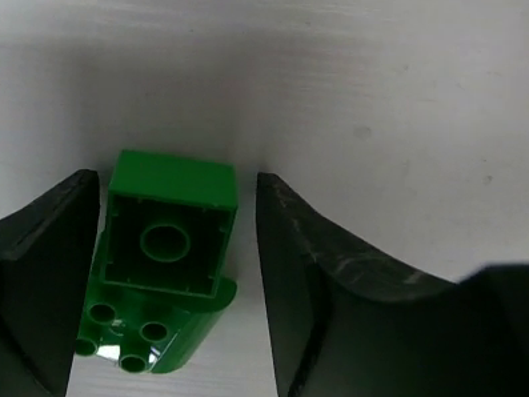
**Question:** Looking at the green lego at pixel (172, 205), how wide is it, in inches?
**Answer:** I'd put it at 1.3 in.

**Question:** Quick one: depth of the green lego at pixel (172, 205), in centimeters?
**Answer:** I'd estimate 13.6 cm.

